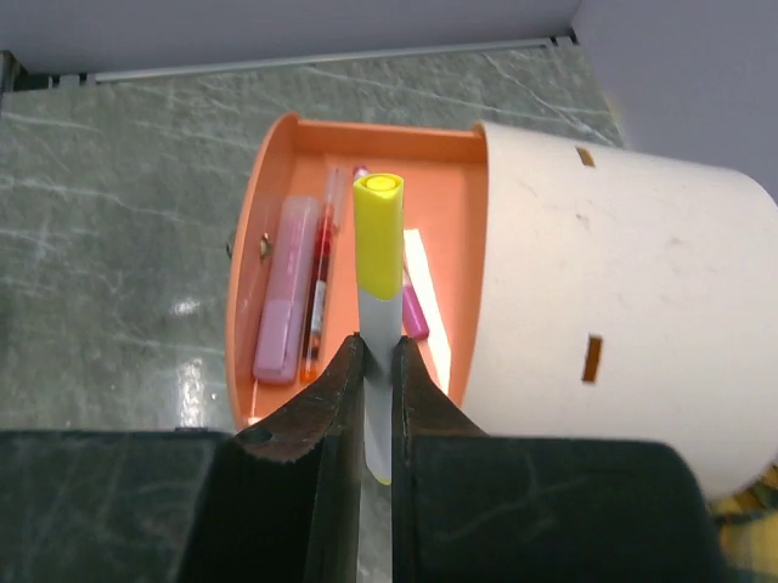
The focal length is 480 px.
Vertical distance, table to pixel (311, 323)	18.3 centimeters.
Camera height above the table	44.8 centimeters.
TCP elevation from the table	30.2 centimeters.
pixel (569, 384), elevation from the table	23.4 centimeters.
